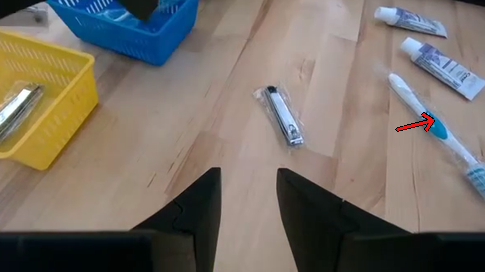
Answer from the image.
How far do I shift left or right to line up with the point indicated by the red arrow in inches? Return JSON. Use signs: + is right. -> {"right_in": 8.1}
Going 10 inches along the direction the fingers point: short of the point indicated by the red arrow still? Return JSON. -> {"value": false}
